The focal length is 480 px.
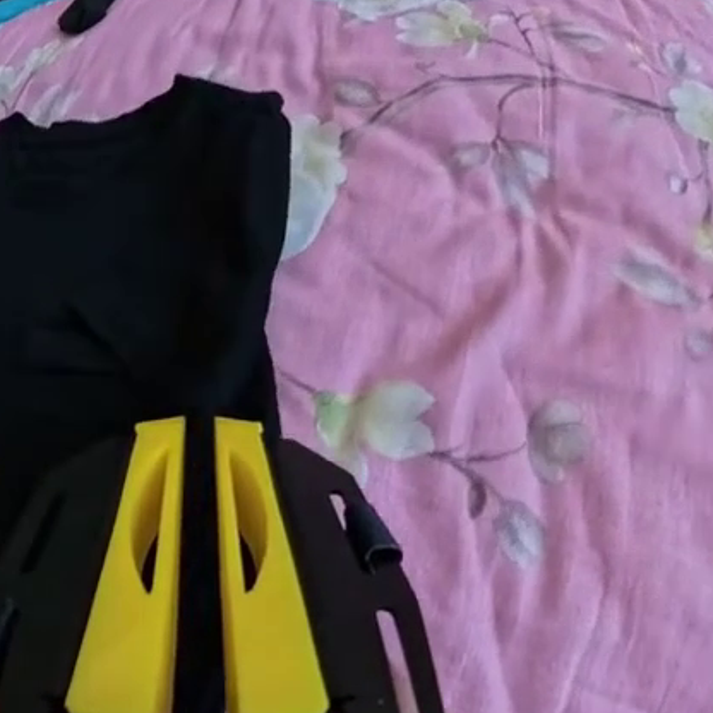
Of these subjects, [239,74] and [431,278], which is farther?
[239,74]

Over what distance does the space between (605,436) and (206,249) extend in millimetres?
223

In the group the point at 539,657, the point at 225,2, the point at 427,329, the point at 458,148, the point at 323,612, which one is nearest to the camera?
the point at 323,612

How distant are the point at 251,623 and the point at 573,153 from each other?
30.7 centimetres

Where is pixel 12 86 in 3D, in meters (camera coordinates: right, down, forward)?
(-0.346, -0.320, 0.395)

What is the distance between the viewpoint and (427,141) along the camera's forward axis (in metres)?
0.288

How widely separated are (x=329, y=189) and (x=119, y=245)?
0.442ft

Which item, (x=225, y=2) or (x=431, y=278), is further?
(x=225, y=2)

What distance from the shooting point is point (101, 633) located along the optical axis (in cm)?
5.5

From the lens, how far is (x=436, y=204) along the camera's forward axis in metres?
0.269

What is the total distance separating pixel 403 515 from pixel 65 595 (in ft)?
0.514

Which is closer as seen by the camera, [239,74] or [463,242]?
[463,242]

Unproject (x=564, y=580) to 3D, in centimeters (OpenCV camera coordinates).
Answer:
(9.3, 8.8, 18.6)

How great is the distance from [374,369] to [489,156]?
0.152m

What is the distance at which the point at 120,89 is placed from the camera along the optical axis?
35.4 cm

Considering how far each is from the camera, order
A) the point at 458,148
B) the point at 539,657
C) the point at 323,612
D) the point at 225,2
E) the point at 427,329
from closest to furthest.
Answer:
the point at 323,612
the point at 539,657
the point at 427,329
the point at 458,148
the point at 225,2

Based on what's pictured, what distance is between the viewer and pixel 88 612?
0.187ft

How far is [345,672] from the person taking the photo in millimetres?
60

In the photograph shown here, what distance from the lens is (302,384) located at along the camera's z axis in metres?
0.228

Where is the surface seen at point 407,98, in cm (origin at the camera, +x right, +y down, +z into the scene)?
(4.2, -16.8, 30.2)

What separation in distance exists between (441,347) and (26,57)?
0.564 m

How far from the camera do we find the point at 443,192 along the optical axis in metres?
0.272

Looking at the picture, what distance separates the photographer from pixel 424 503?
7.88 inches
